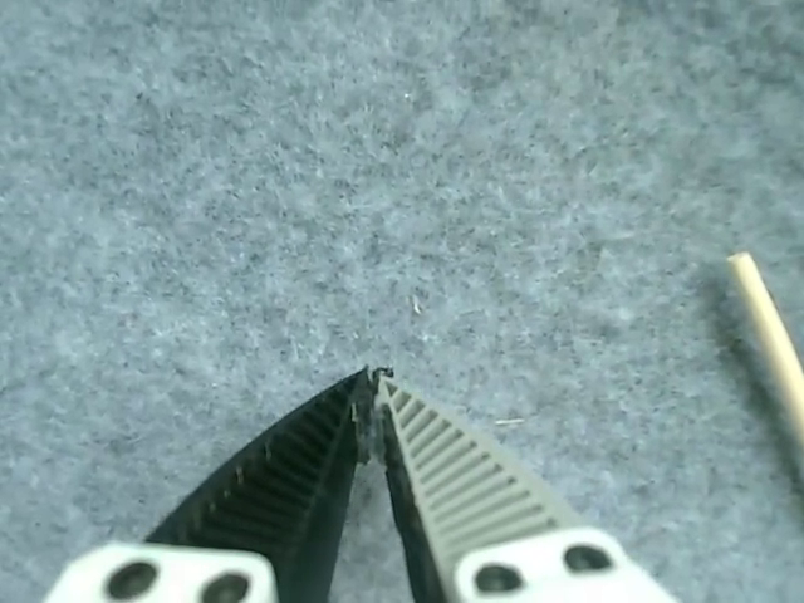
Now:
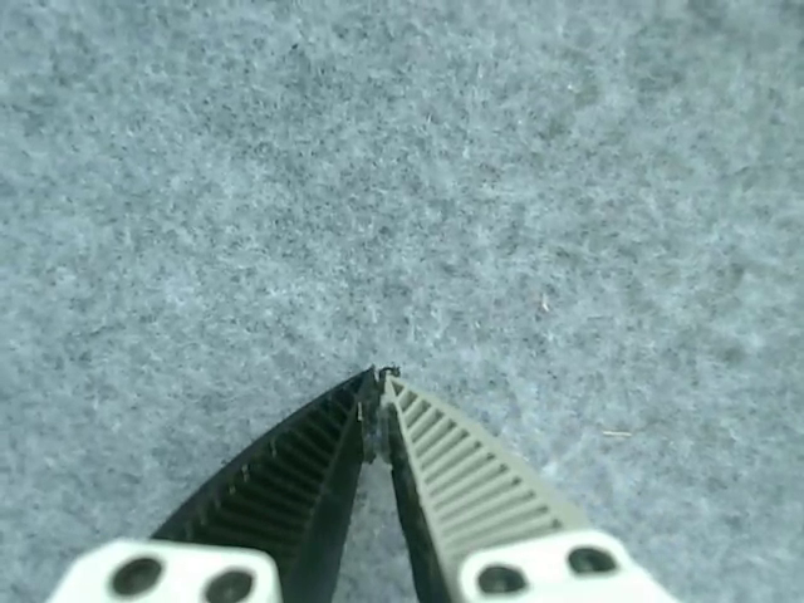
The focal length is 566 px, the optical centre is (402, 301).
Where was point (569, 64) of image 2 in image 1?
[402, 74]
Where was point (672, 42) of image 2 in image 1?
[495, 39]
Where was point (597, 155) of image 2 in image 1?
[443, 157]
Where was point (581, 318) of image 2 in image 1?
[453, 315]
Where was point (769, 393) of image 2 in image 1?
[651, 362]
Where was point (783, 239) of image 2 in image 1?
[636, 213]
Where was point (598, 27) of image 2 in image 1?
[423, 34]
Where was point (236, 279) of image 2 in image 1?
[122, 325]
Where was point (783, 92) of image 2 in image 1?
[607, 71]
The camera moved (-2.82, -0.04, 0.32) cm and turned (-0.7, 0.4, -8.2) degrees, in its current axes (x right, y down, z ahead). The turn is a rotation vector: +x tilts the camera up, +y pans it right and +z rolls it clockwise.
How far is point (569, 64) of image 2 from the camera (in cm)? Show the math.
In image 1: (402, 74)
Lens distortion: small
Corrected for the turn = (402, 74) rotated by (0.7, -0.4, 8.2) degrees = (431, 68)
Shift in x = 431 - 569 = -138 px
Pixels from centre = 431 - 402 = 29 px
Depth = (focal length * move right - pixels from centre * move ahead) / shift = (566 * (-2.82) - 29 * 0.32) / (-138) = (-1596.12 - 9.28) / (-138) = -1605.4 / (-138) = 11.6 cm
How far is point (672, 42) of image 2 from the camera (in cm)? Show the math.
In image 1: (495, 39)
Lens distortion: small
Corrected for the turn = (495, 39) rotated by (0.7, -0.4, 8.2) degrees = (529, 47)
Shift in x = 529 - 672 = -143 px
Pixels from centre = 529 - 402 = 127 px
Depth = (focal length * move right - pixels from centre * move ahead) / shift = (566 * (-2.82) - 127 * 0.32) / (-143) = (-1596.12 - 40.64) / (-143) = -1636.76 / (-143) = 11.4 cm
